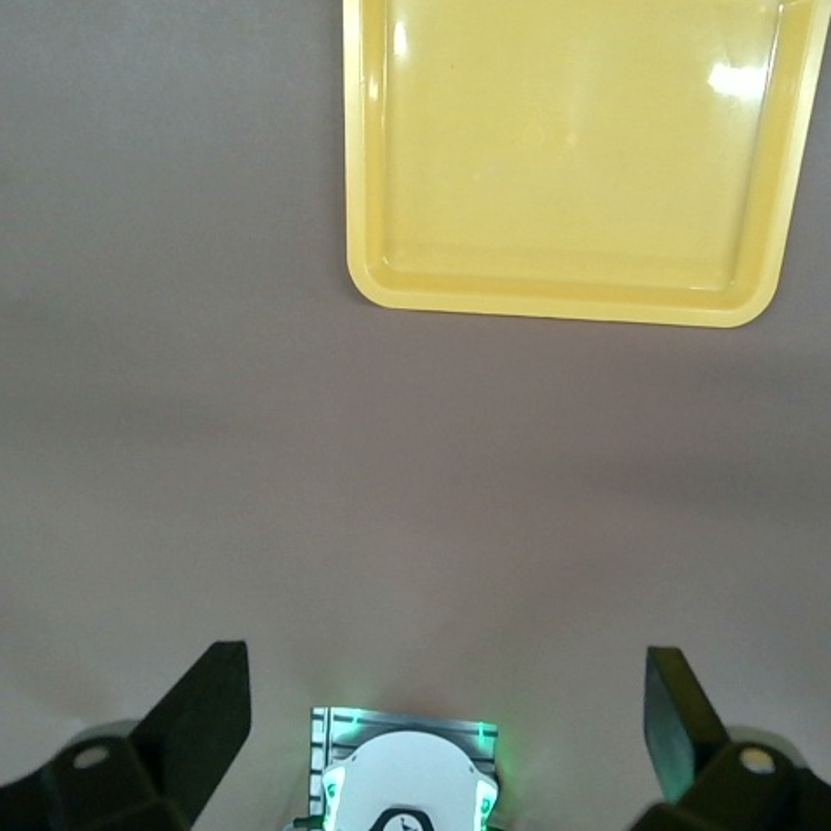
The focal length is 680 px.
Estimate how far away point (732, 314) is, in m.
0.532
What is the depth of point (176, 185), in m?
0.522
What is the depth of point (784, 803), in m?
0.096
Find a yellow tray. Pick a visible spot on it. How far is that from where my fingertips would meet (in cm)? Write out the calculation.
Where the fingertips would meet: pixel (452, 661), depth ~ 16.4 cm
Yellow tray: pixel (565, 155), depth ~ 51.5 cm
Forward = object depth - fingertip depth = 51.5 - 16.4 = 35.1 cm
Right of the fingertips ~ 6.3 cm
Down from the fingertips ~ -25.9 cm
Straight-line distance = sqrt(forward**2 + right**2 + down**2) = sqrt(35.1**2 + 6.3**2 + (-25.9)**2) = 44.1 cm
